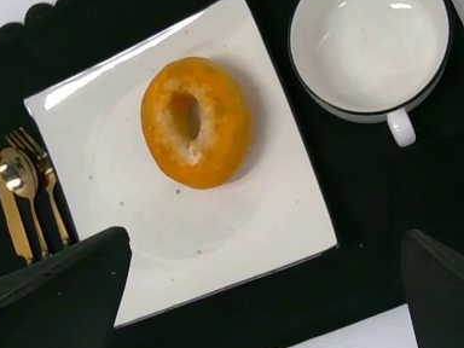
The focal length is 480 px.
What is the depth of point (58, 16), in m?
0.424
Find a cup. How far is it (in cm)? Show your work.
Pixel: (371, 32)
Endpoints: (296, 10), (443, 70)
Apparent size = √((443 − 296)² + (70 − 10)²) = 159 px
True size ≈ 10.6 cm
Depth = focal length × true size / apparent size = 480 × 10.6 / 159 = 32.0 cm
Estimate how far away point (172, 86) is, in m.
0.351
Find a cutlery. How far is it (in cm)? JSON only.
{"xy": [17, 231], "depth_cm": 43.0}
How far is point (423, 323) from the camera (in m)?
0.125
